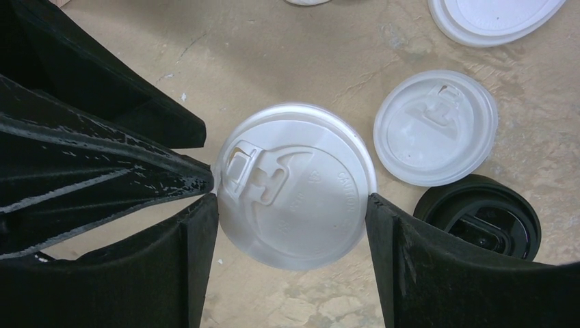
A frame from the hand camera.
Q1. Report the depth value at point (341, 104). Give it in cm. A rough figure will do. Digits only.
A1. 25

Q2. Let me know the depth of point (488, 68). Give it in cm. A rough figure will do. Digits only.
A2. 23

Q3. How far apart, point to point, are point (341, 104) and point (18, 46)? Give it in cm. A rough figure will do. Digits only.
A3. 20

